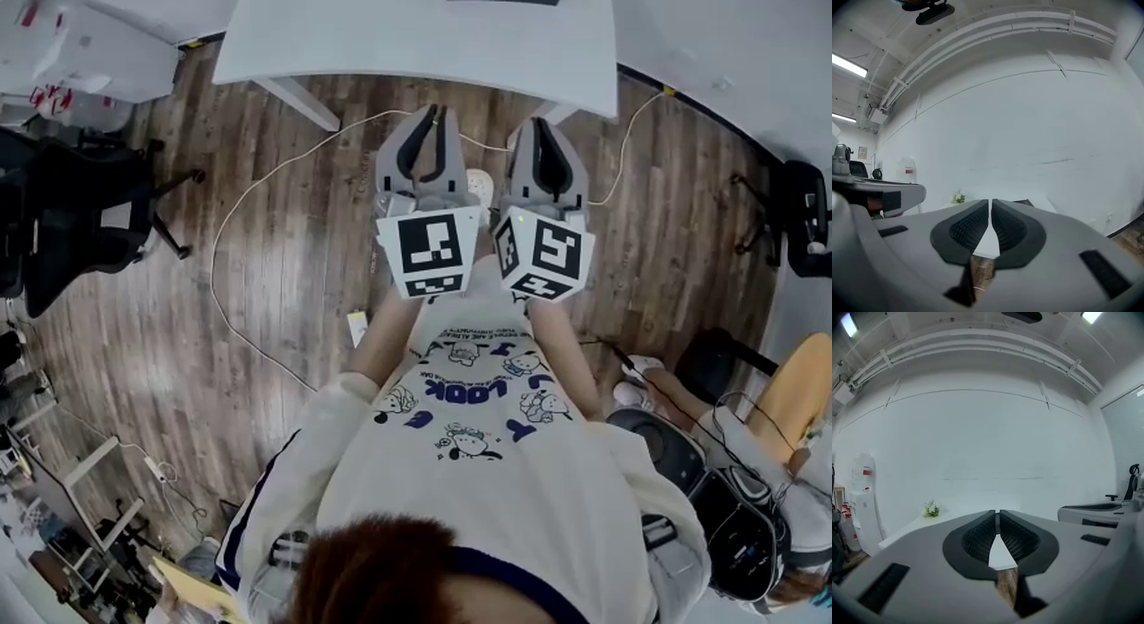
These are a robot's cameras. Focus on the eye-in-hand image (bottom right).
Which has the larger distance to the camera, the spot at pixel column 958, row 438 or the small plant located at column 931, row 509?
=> I think the spot at pixel column 958, row 438.
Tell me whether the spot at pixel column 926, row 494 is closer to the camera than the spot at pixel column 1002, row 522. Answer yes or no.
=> No.
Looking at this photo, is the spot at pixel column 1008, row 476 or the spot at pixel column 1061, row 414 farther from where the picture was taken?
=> The farther one is the spot at pixel column 1061, row 414.
